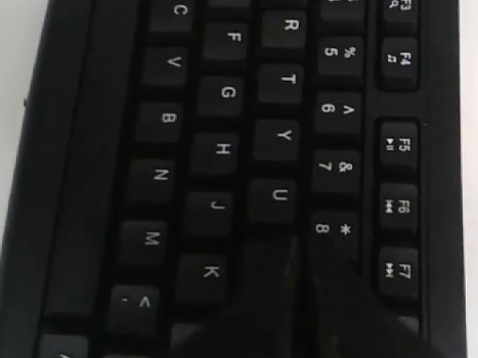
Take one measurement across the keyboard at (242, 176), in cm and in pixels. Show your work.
True size ~ 14.4 cm
Opposite edges: (14, 176), (460, 176)
Size in pixels = 460 - 14 = 446 px
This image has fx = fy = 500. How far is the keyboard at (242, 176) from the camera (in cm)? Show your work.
Distance from the camera = focal length * true size / size in pixels = 500 * 14.4 / 446 = 16.1 cm
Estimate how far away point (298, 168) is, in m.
0.157
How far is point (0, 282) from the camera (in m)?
0.162
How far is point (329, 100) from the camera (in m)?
0.160
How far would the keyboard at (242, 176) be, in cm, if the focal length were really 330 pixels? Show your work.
Distance from the camera = focal length * true size / size in pixels = 330 * 14.4 / 446 = 10.7 cm
